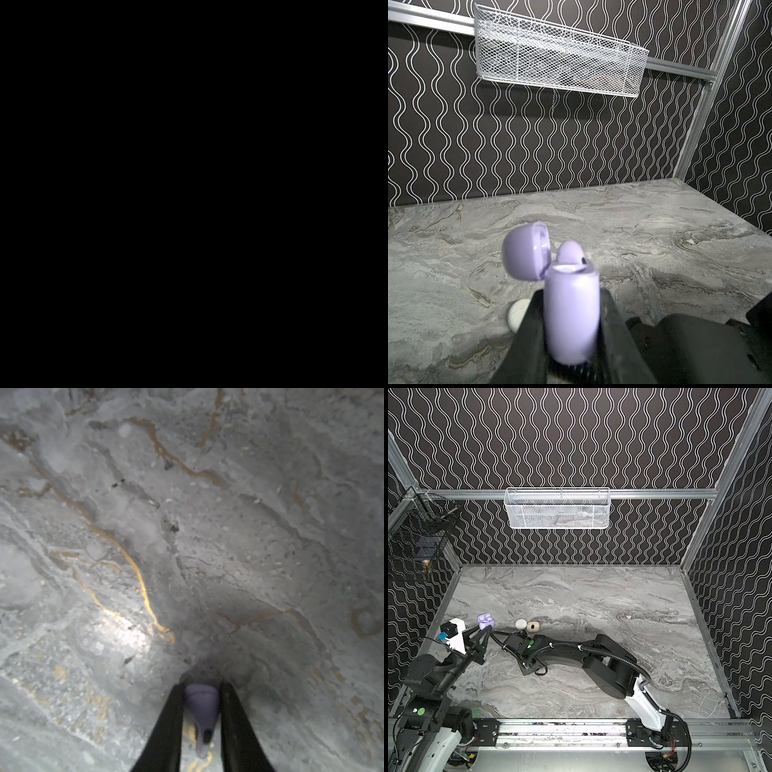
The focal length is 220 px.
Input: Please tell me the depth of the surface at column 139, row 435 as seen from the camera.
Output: 8.5 centimeters
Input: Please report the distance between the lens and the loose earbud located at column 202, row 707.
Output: 9.0 centimeters
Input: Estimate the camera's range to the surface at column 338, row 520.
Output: 8.4 centimeters
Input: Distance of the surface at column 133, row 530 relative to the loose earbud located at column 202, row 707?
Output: 7.5 centimeters
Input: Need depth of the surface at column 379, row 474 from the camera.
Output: 8.0 centimeters
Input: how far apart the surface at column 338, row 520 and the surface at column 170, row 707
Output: 9.4 centimeters
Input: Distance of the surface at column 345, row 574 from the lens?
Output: 8.7 centimeters
